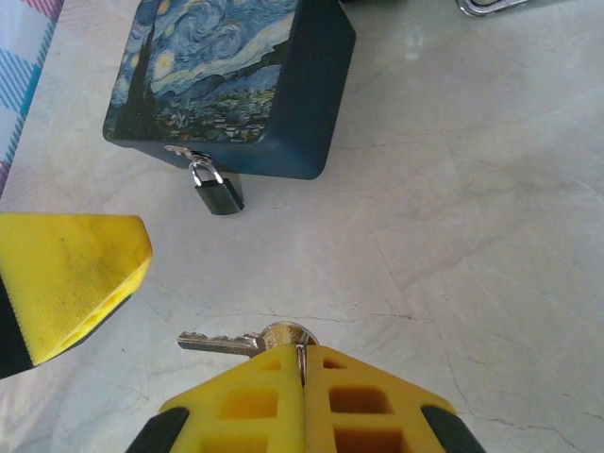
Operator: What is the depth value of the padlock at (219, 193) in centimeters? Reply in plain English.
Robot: 28.8 cm.
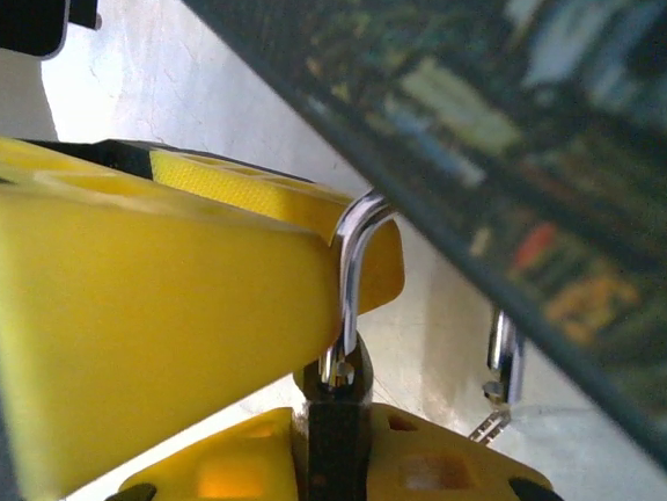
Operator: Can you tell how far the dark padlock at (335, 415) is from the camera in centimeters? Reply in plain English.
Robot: 6.4 cm, roughly.
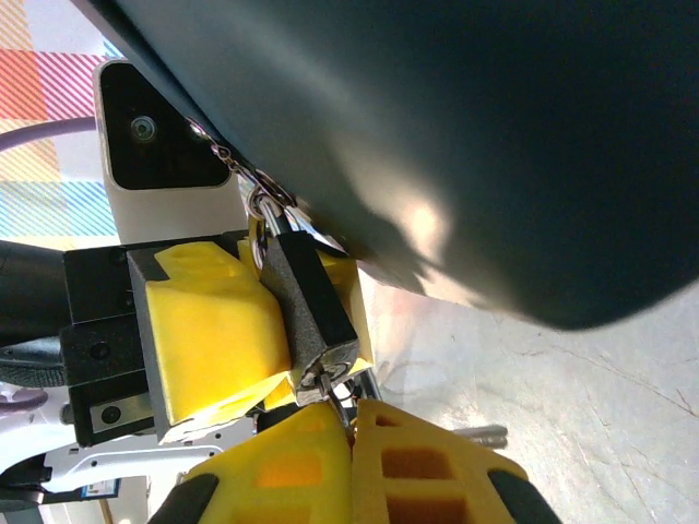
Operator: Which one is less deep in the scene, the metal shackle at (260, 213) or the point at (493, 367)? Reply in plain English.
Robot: the metal shackle at (260, 213)
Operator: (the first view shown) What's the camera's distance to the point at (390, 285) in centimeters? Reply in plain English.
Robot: Around 22.9 cm.
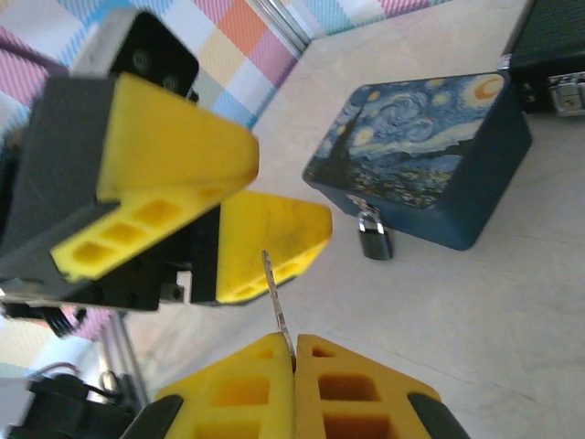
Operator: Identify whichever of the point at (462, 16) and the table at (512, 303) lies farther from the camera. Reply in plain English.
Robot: Looks like the point at (462, 16).
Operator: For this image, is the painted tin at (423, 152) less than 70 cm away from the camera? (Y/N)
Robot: Y
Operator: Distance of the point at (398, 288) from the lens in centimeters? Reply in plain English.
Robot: Looks like 32.7 cm.
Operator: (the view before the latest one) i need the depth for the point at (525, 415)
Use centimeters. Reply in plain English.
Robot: I'd say 22.0 cm.
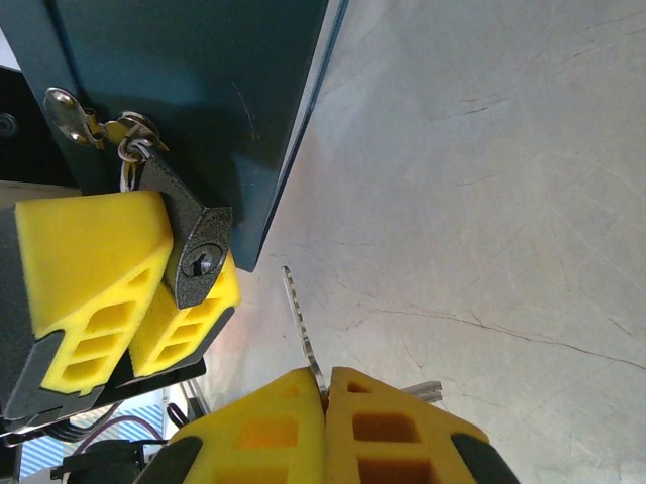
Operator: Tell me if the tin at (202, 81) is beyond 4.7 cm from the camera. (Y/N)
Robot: Y
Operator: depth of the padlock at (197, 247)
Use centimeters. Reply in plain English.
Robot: The depth is 9.3 cm.
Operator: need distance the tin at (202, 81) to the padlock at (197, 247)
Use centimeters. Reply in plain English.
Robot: About 3.8 cm, straight-line.
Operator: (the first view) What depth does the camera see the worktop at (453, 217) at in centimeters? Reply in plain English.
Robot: It's roughly 21.8 cm from the lens.
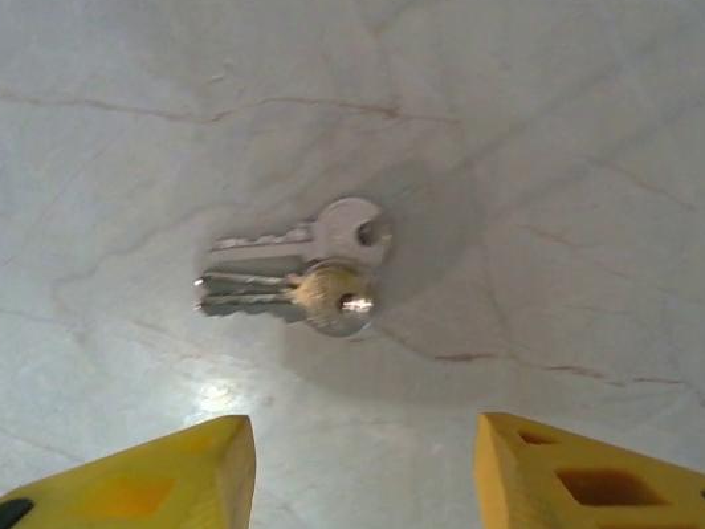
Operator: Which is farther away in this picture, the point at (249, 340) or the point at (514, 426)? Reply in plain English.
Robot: The point at (249, 340) is farther.
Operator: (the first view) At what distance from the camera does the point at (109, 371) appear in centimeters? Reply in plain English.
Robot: The depth is 34.9 cm.
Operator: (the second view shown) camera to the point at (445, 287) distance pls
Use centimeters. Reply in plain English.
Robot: 10.9 cm.
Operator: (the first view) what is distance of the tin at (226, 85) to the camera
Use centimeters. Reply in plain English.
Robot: The tin at (226, 85) sits about 23.1 cm away.
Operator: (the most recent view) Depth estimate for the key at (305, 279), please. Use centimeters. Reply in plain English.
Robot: 11.3 cm, roughly.
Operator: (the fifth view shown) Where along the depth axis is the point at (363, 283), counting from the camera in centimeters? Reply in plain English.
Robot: It's 20.8 cm away.
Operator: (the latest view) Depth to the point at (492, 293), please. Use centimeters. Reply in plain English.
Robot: The point at (492, 293) sits about 11.0 cm away.
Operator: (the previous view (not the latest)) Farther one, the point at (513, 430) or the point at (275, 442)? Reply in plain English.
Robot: I think the point at (513, 430).
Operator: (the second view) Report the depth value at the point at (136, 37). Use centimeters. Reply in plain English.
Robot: It's roughly 23.5 cm from the lens.
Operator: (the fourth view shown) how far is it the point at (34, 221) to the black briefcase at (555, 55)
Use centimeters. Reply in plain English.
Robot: approx 33.4 cm
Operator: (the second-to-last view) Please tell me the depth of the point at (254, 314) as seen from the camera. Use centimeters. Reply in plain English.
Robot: I'd say 34.1 cm.
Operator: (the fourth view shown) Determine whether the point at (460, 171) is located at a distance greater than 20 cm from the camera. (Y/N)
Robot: Y
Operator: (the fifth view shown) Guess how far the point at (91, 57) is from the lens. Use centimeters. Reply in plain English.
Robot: It's 9.7 cm away.
